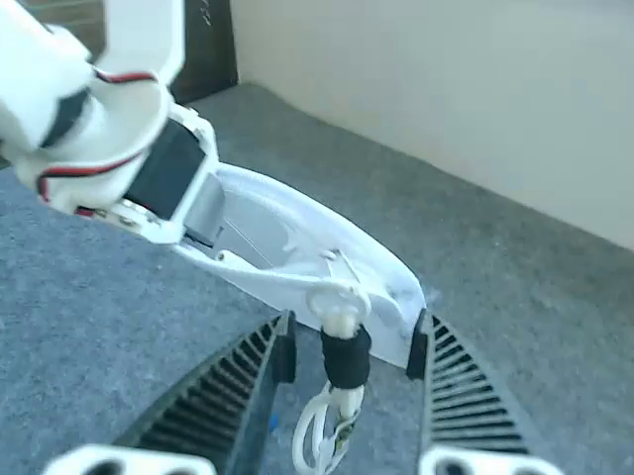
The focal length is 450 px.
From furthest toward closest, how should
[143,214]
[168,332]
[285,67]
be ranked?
1. [285,67]
2. [168,332]
3. [143,214]

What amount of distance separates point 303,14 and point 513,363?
1.654 feet

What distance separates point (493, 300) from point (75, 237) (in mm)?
407

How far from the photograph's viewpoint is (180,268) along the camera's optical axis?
41.5cm

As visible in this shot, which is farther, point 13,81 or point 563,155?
point 563,155

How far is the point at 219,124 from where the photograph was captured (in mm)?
651

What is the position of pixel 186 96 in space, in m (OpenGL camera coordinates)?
(-0.241, 0.240, -0.757)

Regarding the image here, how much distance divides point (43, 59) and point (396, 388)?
0.29 m

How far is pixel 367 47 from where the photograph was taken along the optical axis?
21.75 inches

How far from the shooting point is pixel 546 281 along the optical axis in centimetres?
41.7

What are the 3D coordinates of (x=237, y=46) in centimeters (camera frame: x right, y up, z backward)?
(-15.2, 31.7, -73.8)

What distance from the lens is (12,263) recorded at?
421 millimetres

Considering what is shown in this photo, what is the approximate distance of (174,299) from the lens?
38.7cm

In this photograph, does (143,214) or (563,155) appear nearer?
(143,214)

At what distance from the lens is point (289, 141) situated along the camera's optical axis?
615 millimetres

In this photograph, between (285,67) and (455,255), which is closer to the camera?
(455,255)

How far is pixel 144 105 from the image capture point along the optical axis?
15.8 cm

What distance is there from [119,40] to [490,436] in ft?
0.59

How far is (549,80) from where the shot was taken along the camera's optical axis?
1.386 feet

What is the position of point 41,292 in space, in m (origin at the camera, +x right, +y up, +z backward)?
(-0.252, -0.048, -0.392)

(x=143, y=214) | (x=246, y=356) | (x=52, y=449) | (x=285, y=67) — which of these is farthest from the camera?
(x=285, y=67)

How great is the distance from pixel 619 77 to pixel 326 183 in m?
0.30

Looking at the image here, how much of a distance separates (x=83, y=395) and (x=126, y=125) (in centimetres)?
24.6
